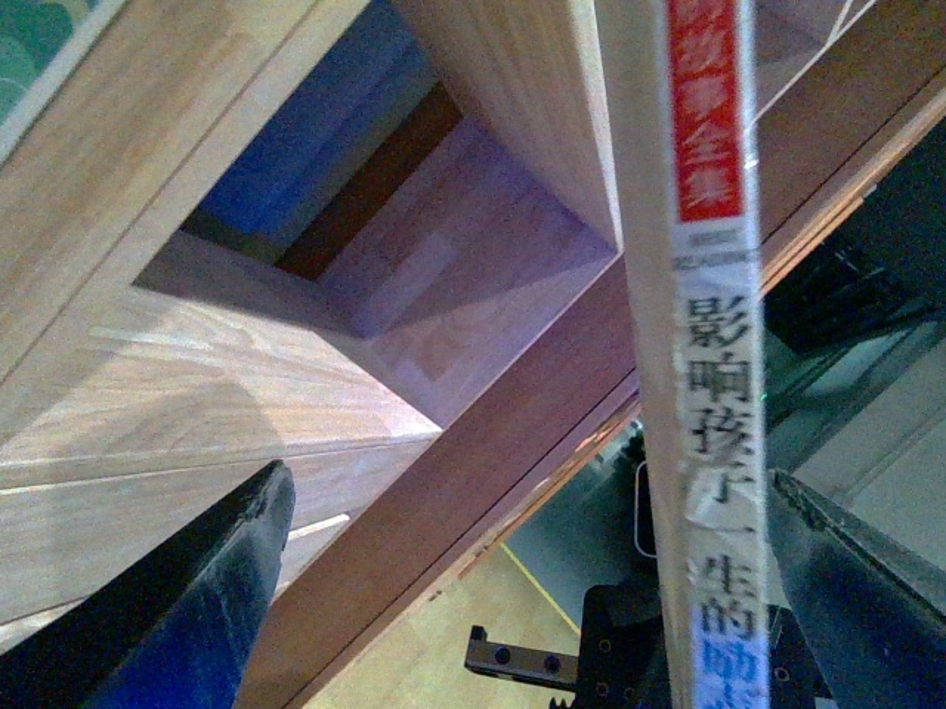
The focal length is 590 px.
Under 7 centimeters from my fingertips to the paperback at 710,370?
Answer:
Yes
